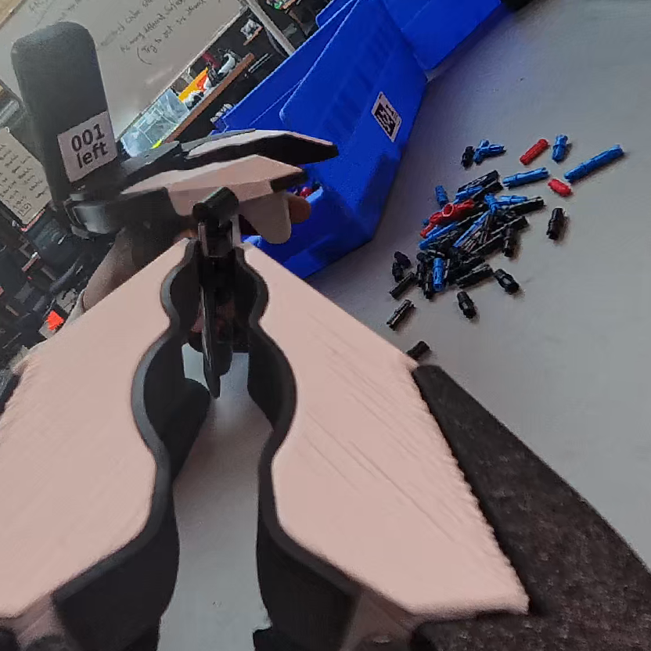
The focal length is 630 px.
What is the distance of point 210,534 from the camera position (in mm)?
296

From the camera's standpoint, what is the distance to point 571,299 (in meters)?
0.25

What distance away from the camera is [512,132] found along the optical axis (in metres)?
0.39

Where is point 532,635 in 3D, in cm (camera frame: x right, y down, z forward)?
(1.9, 3.0, 6.7)

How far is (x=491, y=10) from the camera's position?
0.62 metres

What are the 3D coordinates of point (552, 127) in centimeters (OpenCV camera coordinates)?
(11.7, -10.8, 36.1)

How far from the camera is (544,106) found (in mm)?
389

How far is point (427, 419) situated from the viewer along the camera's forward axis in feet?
0.30

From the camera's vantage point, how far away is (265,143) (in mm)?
292

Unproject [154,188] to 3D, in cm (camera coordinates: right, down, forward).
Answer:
(-8.1, -6.4, 28.1)

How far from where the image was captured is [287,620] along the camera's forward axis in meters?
0.08

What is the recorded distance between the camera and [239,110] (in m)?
0.68

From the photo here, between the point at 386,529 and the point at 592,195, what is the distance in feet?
0.82
